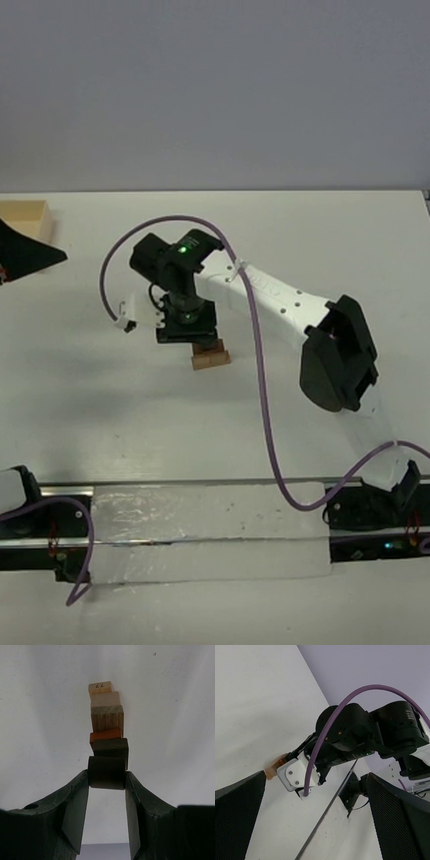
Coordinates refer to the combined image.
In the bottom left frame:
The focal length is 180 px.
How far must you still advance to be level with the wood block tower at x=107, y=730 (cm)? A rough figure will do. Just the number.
4
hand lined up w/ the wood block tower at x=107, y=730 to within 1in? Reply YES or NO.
YES.
